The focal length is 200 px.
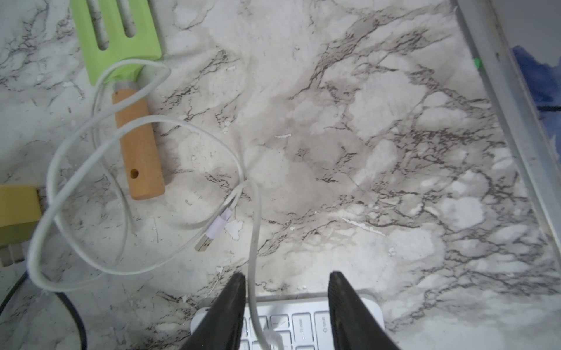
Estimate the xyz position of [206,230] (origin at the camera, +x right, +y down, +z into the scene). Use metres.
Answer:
(-0.064, 0.045, 0.165)

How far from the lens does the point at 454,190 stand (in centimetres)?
14.7

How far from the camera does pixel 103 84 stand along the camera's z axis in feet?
0.574

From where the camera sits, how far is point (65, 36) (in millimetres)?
180

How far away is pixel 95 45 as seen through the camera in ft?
0.560

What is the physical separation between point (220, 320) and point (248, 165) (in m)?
0.109

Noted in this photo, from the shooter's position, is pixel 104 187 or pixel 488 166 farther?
pixel 104 187

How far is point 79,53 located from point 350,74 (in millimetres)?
242

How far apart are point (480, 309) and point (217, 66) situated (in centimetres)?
26.9

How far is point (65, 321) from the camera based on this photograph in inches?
6.96

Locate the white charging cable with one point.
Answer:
(255, 236)

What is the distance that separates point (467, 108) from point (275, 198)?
158 millimetres

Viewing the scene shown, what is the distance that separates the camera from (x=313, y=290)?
15.6cm

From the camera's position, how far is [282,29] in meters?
0.160

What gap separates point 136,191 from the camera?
0.142 m

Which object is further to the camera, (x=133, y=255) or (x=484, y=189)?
(x=133, y=255)

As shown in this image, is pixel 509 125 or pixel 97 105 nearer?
pixel 509 125

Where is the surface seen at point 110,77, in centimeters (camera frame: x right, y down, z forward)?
(-15.0, -7.9, 17.1)
